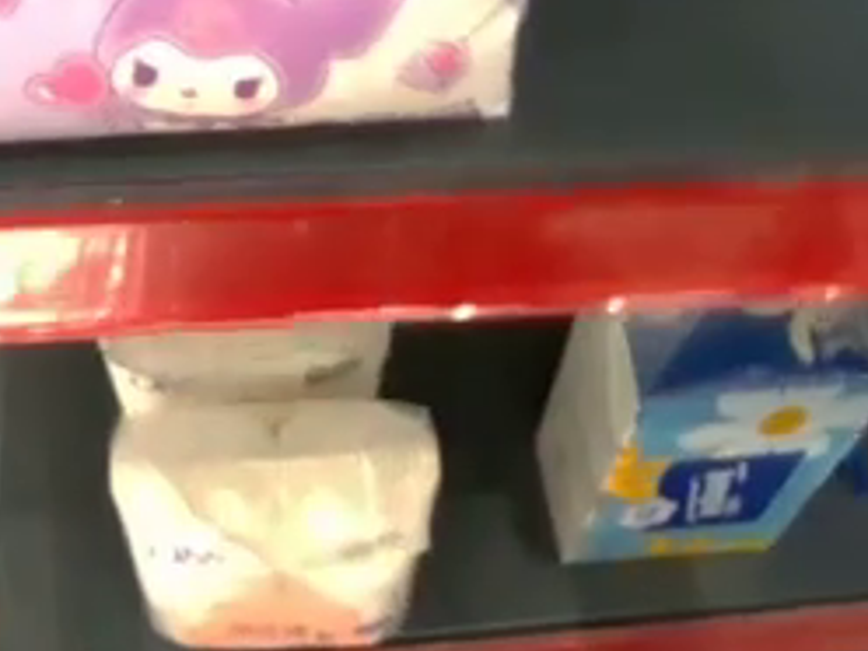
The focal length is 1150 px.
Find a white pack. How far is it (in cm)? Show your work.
Pixel: (274, 502)
Edges: (128, 528), (429, 521)
Apparent size = sqrt((429 - 128)**2 + (528 - 521)**2) = 301 px
Physical size ~ 15.5 cm
Depth = focal length * physical size / apparent size = 1150 * 15.5 / 301 = 59.2 cm
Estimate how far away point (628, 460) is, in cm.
61.1
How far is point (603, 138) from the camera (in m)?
0.336
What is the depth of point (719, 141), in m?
0.339
